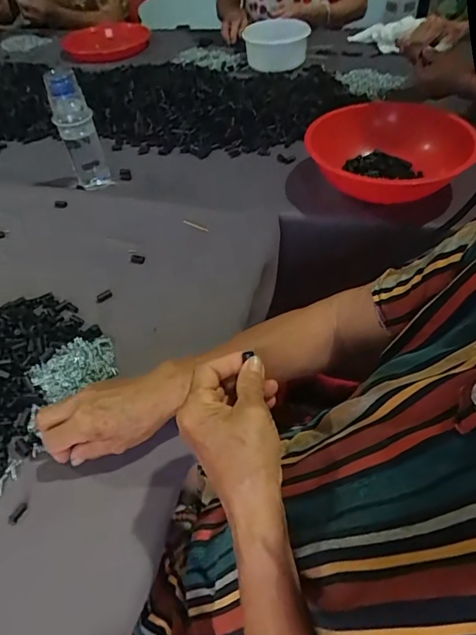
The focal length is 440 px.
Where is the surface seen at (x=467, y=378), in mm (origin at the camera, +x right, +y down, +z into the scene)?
(120, 32, 228)

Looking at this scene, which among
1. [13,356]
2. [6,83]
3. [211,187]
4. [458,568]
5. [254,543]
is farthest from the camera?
[6,83]

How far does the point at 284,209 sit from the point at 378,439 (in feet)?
1.623

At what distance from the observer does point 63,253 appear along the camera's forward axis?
2.194 ft

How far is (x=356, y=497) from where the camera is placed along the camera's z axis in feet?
0.889

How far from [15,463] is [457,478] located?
0.392 m

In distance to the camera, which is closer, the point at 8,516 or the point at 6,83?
the point at 8,516

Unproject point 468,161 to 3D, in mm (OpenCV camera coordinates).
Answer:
(318, -215, 599)

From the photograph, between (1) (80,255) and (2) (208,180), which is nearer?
(1) (80,255)

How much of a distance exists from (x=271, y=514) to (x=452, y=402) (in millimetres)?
123

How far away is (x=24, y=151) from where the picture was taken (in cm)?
90.7

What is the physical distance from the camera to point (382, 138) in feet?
2.319

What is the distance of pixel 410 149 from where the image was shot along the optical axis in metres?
0.696

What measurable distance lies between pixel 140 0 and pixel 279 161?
4.089 ft

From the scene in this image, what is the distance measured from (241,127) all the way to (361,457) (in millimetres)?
706

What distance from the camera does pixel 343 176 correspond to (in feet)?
2.104

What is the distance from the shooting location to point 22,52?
1.252m

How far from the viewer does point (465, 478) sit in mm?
203

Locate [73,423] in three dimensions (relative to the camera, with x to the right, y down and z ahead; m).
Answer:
(-0.143, 0.092, 0.378)

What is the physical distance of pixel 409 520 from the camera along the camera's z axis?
22.7 centimetres

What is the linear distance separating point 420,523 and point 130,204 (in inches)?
24.98

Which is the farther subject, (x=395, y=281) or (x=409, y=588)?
(x=395, y=281)

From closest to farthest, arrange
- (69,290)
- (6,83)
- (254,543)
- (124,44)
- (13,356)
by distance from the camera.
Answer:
(254,543), (13,356), (69,290), (6,83), (124,44)
